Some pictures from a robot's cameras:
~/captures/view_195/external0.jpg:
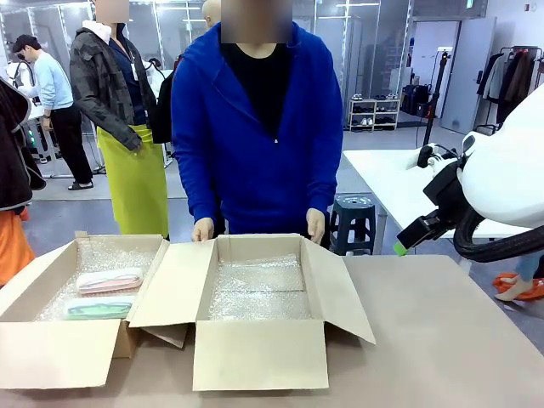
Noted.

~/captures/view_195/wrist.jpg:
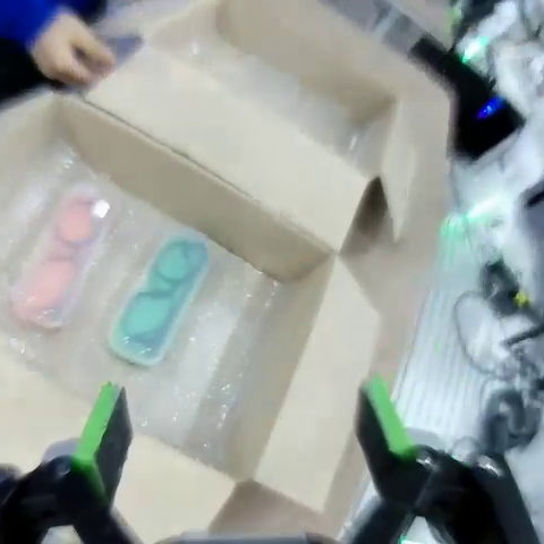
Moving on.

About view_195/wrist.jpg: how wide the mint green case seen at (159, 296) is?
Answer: 5.8 cm
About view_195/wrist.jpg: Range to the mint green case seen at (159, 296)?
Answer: 43.0 cm
